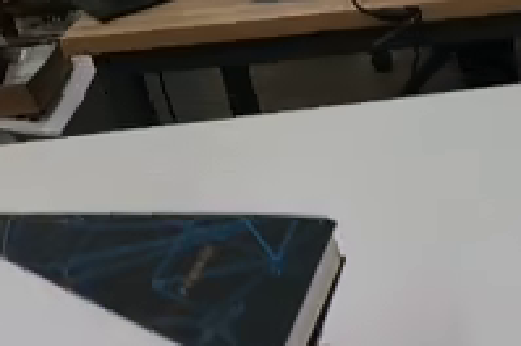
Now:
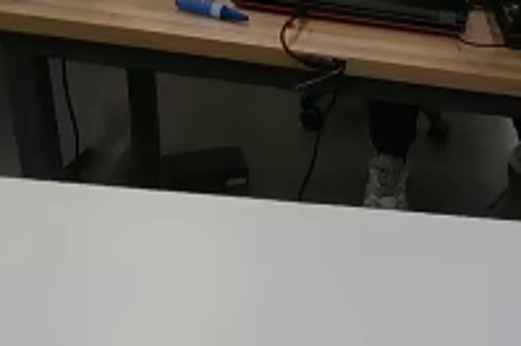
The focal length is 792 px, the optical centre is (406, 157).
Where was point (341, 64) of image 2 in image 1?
[416, 11]
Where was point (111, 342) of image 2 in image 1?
hidden
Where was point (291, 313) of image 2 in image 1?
[384, 188]
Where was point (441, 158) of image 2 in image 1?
out of view
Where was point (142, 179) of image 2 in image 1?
hidden
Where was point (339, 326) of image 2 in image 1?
[435, 191]
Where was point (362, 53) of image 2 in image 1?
out of view
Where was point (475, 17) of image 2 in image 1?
out of view
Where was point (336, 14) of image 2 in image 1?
out of view
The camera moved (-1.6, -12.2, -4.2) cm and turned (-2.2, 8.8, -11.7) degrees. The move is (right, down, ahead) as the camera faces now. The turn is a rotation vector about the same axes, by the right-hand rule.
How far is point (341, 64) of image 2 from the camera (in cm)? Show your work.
Same point in image 1: (416, 11)
Lens distortion: small
Corrected for the turn = (416, 11) rotated by (2.2, -8.8, 11.7) degrees = (327, -29)
Shift in y = -29 - 64 = -93 px
Pixels from centre = -29 - 157 = -186 px
Depth = (focal length * move down - pixels from centre * move ahead) / shift = (792 * (-12.2) - (-186) * (-4.2)) / (-93) = (-9662.4 - 781.2) / (-93) = -10443.6 / (-93) = 112.3 cm
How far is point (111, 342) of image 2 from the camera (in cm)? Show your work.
Same point in image 1: hidden, so can't triangulate
Depth by eye ≈ 52.7 cm
